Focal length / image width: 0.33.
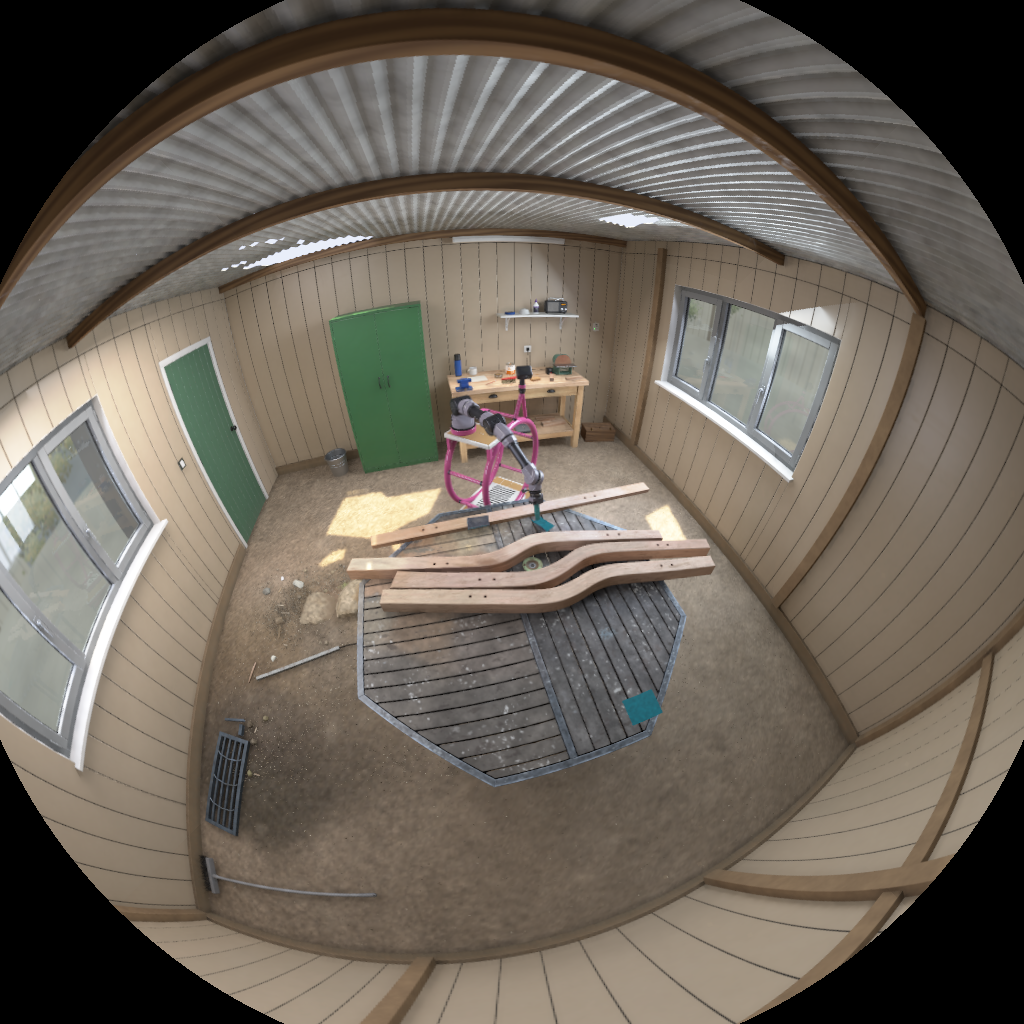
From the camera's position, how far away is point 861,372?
1110 mm

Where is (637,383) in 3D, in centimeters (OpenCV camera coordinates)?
(148.5, -152.0, 361.3)

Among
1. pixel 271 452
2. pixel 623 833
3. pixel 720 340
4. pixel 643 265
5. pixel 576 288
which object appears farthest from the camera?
pixel 271 452

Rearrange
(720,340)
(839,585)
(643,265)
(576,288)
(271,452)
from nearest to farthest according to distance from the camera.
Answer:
1. (839,585)
2. (720,340)
3. (643,265)
4. (576,288)
5. (271,452)

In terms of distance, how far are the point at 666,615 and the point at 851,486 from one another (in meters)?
1.526

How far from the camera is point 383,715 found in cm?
108.8

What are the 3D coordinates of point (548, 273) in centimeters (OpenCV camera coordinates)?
(40.9, -267.0, 311.6)

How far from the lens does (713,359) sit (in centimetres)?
246.3

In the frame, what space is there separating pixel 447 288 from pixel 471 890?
15.757 feet

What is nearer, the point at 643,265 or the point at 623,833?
the point at 623,833

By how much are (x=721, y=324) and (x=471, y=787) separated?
3843 mm

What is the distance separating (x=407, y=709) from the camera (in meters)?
1.117

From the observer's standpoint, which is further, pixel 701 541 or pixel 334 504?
pixel 334 504

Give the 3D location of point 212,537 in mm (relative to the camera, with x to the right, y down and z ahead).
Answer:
(-2685, 229, 2184)

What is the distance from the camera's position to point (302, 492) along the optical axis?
3.442 metres

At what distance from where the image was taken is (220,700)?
5.119ft

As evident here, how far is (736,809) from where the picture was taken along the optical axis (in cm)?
111.9

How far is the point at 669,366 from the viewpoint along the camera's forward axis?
3090 mm

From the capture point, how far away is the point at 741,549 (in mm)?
2498

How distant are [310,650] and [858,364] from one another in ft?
13.537

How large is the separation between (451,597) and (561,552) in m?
0.632

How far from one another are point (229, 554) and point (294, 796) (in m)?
2.262

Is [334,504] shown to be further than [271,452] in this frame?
No
